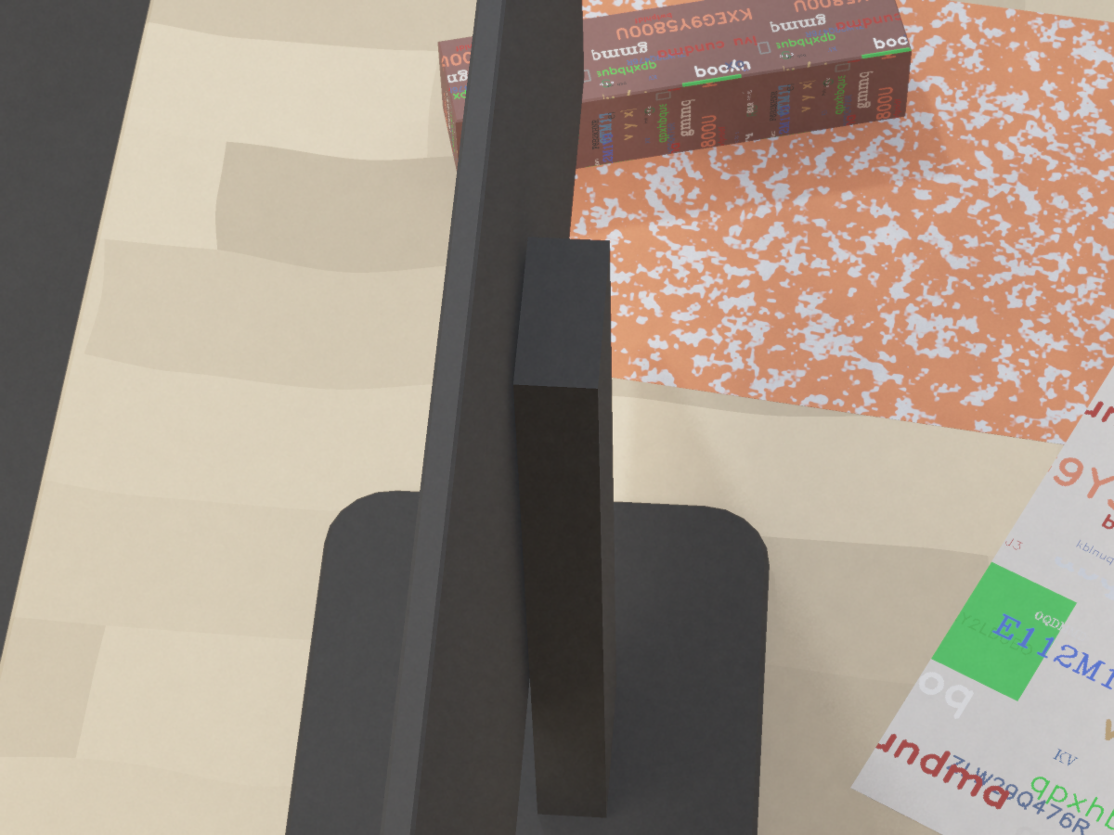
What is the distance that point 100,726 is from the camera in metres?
1.247

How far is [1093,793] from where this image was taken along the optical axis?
1.221 metres

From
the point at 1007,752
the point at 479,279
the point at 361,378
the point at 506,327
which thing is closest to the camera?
the point at 479,279

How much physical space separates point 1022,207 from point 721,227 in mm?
124

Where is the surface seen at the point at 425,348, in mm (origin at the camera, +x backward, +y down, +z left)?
(-1342, -28, 53)

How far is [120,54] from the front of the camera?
2411mm

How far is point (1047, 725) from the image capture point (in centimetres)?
123.8

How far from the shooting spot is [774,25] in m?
1.377

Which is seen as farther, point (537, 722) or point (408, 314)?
point (408, 314)

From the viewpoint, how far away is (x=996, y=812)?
1.218 meters

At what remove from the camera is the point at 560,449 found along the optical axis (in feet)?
3.330

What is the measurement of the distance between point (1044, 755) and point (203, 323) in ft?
1.245

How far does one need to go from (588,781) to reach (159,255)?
319 mm

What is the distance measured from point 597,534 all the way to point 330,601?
0.770ft

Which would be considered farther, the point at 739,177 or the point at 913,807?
the point at 739,177

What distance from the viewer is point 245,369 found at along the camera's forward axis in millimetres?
1338

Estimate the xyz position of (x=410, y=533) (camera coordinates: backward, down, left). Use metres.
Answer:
(-1.280, 0.044, 0.056)
